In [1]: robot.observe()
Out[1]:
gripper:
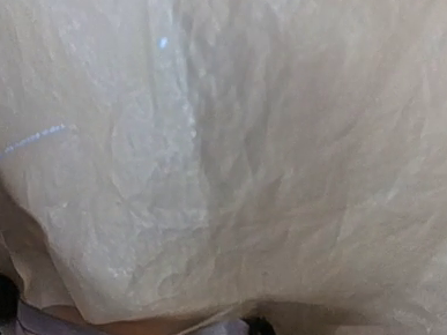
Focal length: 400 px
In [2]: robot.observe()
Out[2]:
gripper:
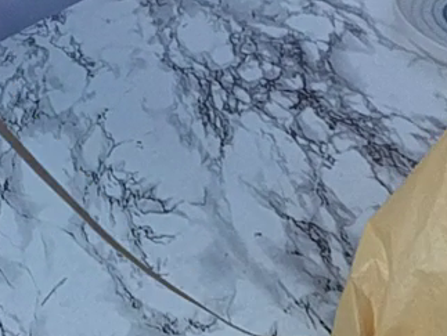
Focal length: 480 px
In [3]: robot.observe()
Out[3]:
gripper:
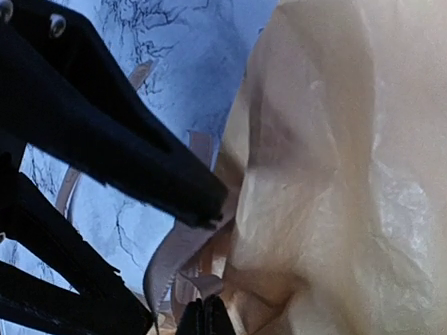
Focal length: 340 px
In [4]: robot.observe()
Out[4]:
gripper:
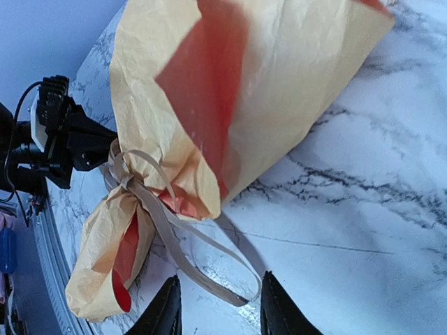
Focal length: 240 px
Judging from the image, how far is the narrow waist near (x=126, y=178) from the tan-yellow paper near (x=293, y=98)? 15.5 cm
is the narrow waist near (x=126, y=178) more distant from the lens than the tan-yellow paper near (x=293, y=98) yes
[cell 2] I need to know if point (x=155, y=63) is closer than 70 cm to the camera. yes
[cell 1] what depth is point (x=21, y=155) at 11.8 cm
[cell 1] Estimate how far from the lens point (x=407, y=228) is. 8.0 cm
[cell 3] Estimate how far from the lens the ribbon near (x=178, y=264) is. 10.7 cm
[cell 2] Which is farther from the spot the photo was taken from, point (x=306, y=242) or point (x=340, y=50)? point (x=340, y=50)
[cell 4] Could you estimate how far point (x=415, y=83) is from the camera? 12.7 cm
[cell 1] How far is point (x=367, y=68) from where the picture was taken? 8.1 cm
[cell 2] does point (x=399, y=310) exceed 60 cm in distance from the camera no
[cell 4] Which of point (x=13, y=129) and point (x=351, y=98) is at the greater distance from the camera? point (x=13, y=129)
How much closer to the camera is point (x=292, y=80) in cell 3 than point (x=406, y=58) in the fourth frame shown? 5.1 cm
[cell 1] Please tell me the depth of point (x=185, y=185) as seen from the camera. 9.8 cm
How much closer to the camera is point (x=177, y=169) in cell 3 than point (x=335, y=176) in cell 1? 2.3 cm
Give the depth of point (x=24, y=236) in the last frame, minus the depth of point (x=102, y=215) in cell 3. 33.1 cm
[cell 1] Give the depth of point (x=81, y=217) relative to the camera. 11.1 cm
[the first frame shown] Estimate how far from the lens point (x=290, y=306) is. 9.3 cm
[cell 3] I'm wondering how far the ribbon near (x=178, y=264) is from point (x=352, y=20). 8.5 cm
